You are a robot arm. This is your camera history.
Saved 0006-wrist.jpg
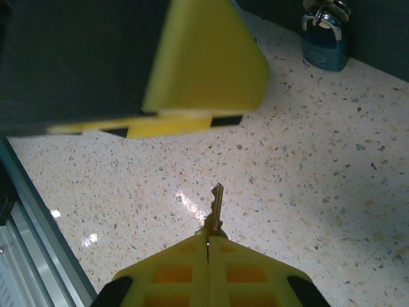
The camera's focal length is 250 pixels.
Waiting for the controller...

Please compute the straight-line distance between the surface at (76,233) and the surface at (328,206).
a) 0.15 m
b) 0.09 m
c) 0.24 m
c) 0.24 m
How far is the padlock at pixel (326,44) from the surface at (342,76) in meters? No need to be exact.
0.03 m
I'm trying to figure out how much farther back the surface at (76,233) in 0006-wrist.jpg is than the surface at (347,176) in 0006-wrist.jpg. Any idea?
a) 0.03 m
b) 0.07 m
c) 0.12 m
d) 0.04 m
c) 0.12 m
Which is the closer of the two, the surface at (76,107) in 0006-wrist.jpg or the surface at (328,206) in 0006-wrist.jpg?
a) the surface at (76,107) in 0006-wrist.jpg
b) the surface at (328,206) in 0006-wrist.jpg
a) the surface at (76,107) in 0006-wrist.jpg
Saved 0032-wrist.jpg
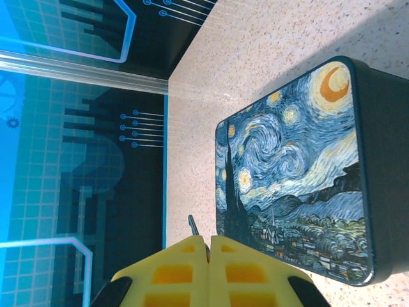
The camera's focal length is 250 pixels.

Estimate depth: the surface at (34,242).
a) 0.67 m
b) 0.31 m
a) 0.67 m
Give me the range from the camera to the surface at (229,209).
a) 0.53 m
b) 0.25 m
b) 0.25 m
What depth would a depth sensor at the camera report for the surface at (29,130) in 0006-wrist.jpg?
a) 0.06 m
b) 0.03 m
a) 0.06 m
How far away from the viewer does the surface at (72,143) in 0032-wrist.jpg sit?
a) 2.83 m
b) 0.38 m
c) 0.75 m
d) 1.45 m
c) 0.75 m
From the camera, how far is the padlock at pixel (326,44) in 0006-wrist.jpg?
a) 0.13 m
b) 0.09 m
a) 0.13 m
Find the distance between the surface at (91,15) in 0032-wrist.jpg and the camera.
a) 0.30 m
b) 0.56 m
b) 0.56 m
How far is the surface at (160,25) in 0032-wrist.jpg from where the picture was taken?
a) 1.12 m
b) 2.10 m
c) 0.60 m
c) 0.60 m
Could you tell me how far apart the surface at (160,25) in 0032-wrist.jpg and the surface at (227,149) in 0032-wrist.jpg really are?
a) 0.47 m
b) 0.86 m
a) 0.47 m
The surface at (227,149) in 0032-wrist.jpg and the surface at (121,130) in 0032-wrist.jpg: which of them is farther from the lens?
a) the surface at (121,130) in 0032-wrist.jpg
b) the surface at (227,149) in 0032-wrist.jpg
a) the surface at (121,130) in 0032-wrist.jpg
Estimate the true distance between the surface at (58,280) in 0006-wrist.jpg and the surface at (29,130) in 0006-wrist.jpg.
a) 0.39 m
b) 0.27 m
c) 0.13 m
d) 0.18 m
b) 0.27 m
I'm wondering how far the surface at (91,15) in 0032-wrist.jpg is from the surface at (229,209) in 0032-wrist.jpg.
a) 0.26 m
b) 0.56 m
b) 0.56 m
